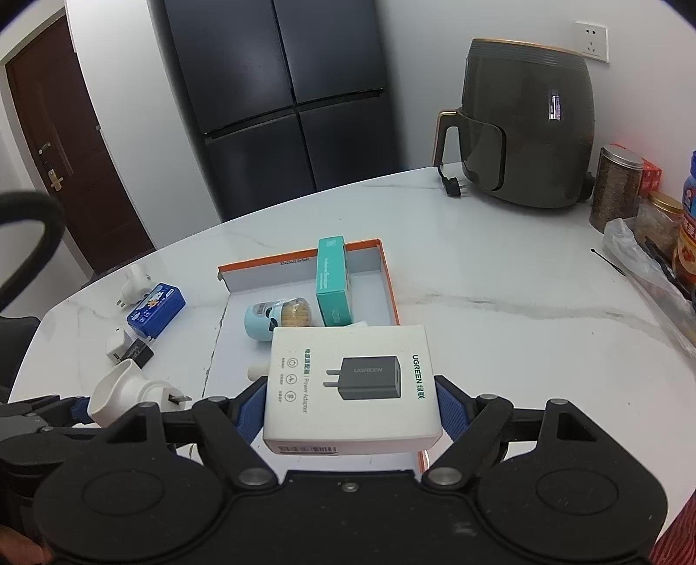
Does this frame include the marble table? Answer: Yes.
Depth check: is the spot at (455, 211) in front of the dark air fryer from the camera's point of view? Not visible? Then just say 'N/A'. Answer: No.
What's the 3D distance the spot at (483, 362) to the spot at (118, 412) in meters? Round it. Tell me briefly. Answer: It comes to 0.33 meters.
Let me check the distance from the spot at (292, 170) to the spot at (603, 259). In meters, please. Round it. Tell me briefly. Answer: Around 1.25 meters.
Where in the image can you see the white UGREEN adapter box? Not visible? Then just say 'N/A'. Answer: (348, 387)
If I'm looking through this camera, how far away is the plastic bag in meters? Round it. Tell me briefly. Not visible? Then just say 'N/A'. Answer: It's about 0.34 meters away.
